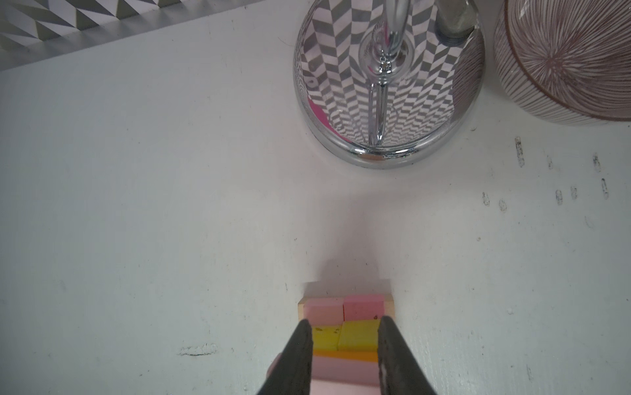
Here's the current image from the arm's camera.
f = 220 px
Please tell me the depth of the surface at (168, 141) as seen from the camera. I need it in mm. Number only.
214
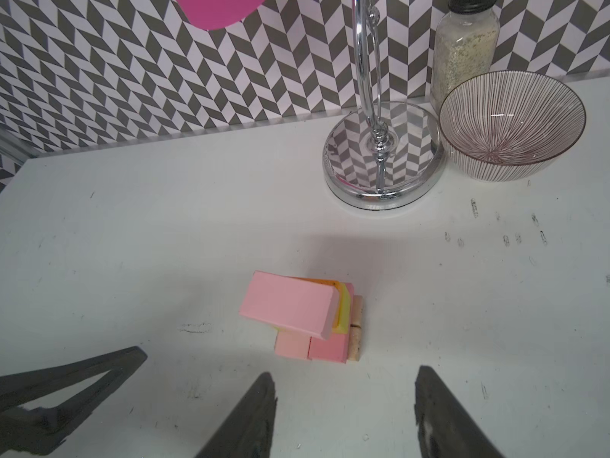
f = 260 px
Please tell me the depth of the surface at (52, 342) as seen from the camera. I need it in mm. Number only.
334
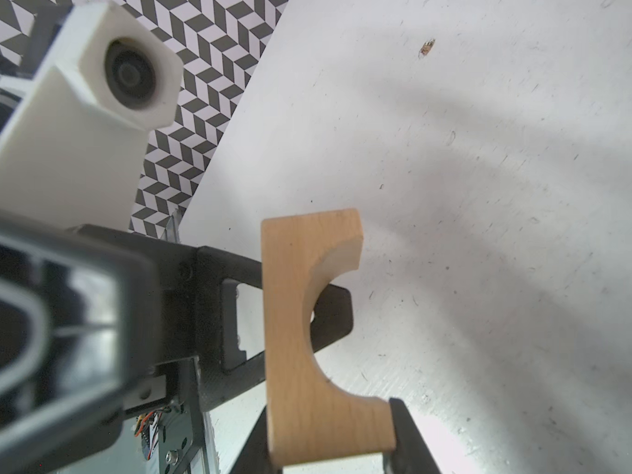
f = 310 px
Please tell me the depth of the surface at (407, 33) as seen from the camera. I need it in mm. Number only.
231
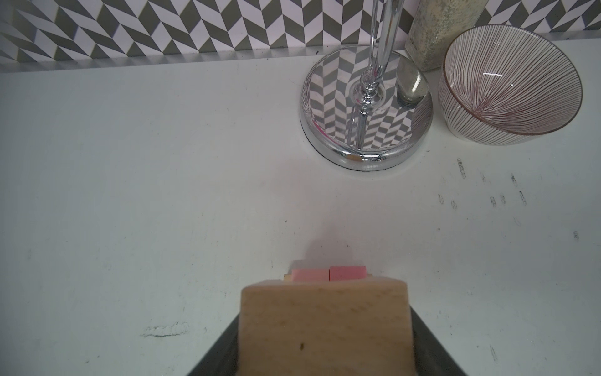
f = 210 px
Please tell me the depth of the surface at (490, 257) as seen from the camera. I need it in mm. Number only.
192
